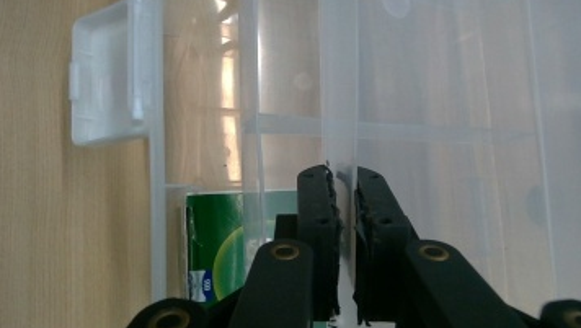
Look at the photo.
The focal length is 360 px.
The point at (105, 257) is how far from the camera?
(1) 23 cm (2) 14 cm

(1) 23 cm

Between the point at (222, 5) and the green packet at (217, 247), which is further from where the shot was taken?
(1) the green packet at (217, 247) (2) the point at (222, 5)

(2) the point at (222, 5)

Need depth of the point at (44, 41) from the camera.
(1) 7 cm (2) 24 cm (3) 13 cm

(2) 24 cm

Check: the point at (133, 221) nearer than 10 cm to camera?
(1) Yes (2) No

(2) No

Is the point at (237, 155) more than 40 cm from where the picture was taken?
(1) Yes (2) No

(2) No

